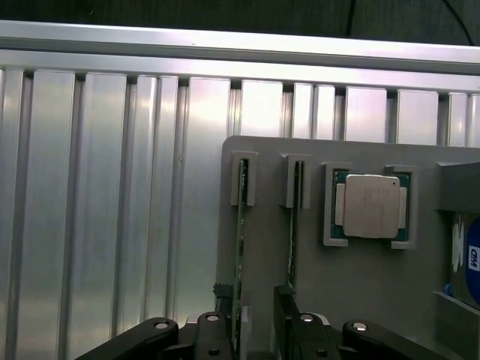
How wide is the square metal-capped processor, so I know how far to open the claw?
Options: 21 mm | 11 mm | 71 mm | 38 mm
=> 38 mm
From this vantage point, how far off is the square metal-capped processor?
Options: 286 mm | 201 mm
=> 201 mm
